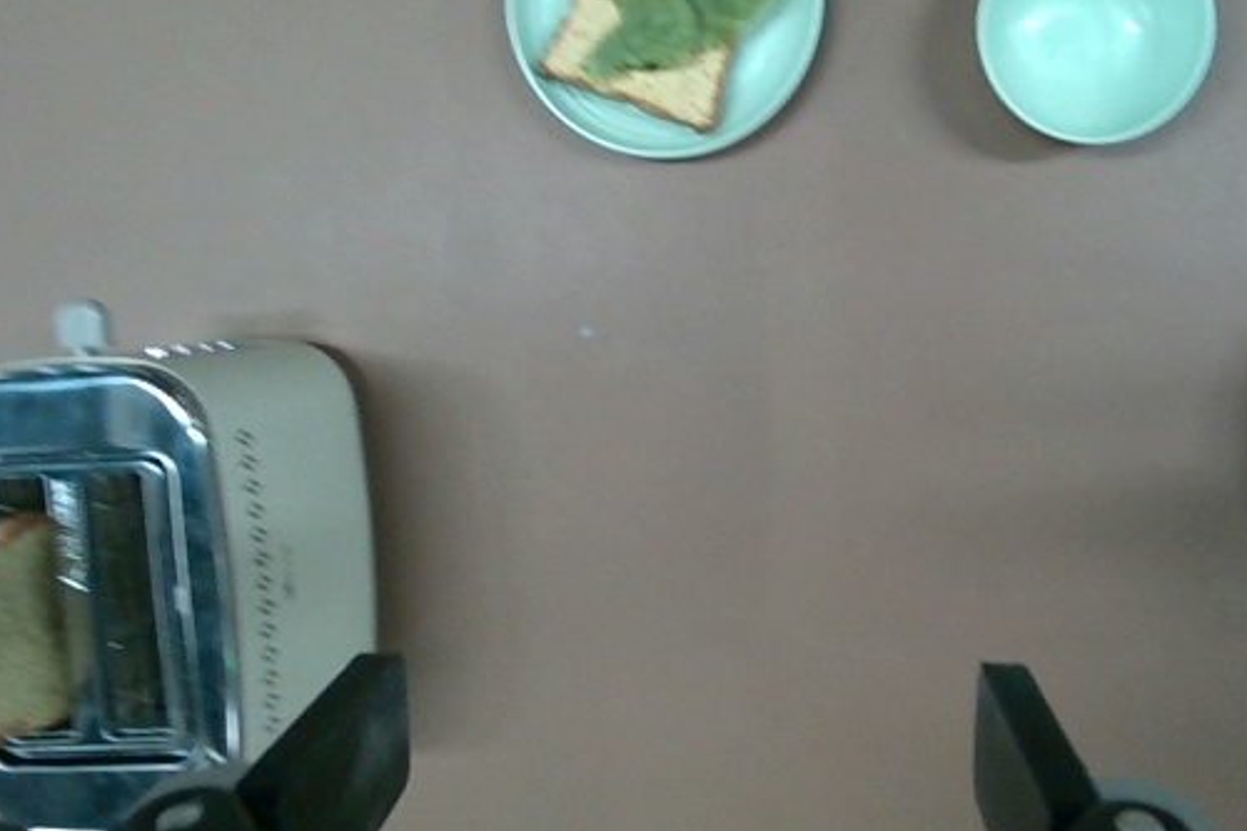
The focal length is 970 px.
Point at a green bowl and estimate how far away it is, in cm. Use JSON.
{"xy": [1098, 8], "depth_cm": 59.3}
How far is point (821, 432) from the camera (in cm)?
63.5
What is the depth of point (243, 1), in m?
0.641
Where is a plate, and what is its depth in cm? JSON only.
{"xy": [776, 53], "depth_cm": 61.0}
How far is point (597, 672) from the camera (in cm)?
65.7
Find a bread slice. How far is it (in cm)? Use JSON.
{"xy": [6, 632], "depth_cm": 47.1}
